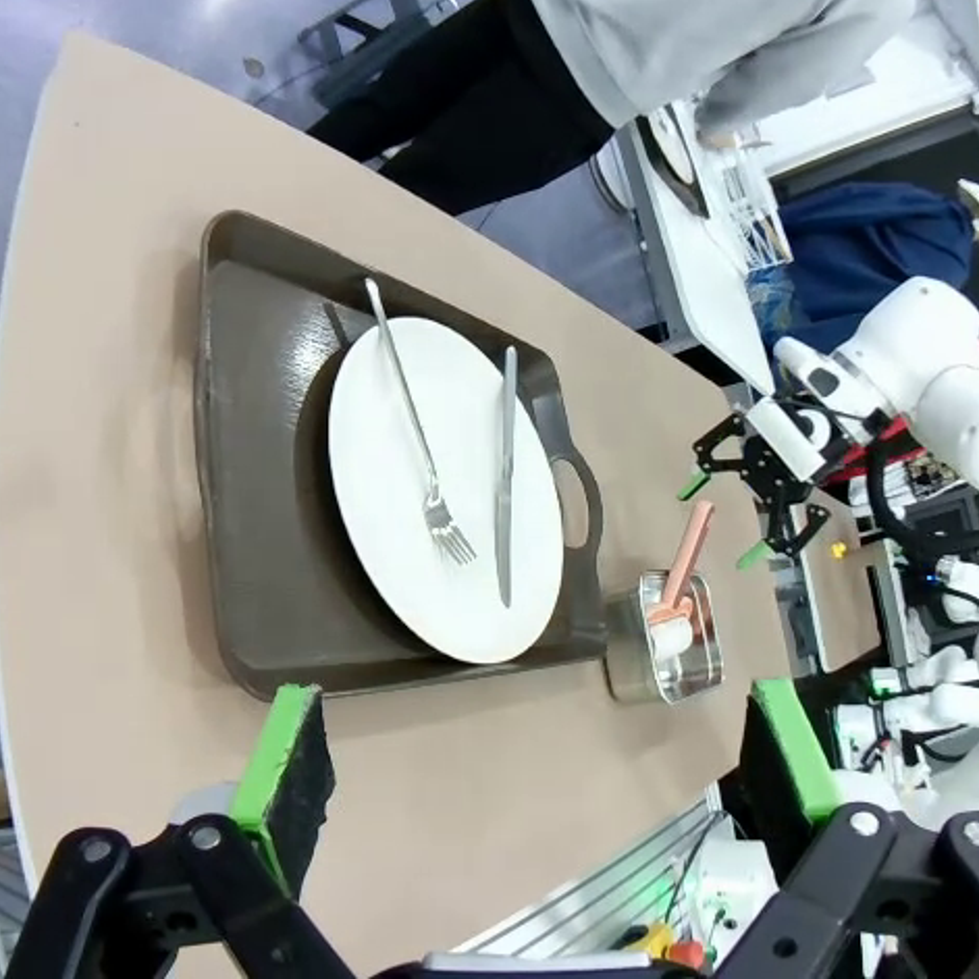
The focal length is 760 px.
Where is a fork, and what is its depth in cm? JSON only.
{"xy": [447, 537], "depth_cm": 52.1}
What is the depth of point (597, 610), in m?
0.66
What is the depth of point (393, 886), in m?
0.41
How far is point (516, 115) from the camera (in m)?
1.02
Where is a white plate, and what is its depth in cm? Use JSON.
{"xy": [441, 599], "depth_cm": 50.1}
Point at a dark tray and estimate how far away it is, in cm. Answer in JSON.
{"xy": [300, 610], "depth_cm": 41.1}
